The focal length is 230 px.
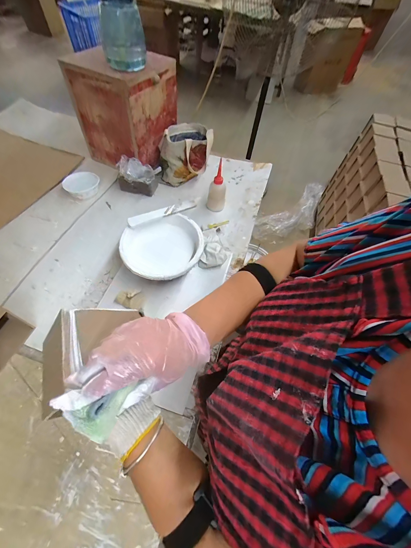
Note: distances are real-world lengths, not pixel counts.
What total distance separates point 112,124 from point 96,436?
85.9cm

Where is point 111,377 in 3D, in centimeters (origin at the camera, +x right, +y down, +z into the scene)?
(-8.6, 9.5, 21.3)

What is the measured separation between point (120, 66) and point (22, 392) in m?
0.850

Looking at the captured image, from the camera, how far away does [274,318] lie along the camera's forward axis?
245 millimetres

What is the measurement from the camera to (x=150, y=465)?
25.6 centimetres

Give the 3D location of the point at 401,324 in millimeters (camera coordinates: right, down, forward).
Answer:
(127, 33, 150)

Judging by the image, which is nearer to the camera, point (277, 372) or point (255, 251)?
point (277, 372)

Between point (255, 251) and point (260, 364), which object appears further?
point (255, 251)

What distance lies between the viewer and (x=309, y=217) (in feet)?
5.358

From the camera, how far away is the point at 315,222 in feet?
5.360

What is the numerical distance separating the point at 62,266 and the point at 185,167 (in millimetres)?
520

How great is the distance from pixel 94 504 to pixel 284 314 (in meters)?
0.508

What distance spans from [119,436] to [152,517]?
3.27 inches

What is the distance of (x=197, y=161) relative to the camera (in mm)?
851

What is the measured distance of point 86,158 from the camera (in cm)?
91.6

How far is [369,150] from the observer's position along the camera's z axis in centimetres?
120.6

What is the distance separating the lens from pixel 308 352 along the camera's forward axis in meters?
0.181

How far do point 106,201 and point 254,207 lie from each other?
0.524m

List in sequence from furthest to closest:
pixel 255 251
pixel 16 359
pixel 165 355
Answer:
pixel 255 251
pixel 16 359
pixel 165 355

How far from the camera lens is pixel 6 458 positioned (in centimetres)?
44.1

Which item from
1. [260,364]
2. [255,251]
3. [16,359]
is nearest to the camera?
[260,364]

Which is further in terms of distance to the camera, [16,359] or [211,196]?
[211,196]

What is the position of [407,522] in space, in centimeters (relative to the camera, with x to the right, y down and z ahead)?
(10.1, 12.4, 11.6)
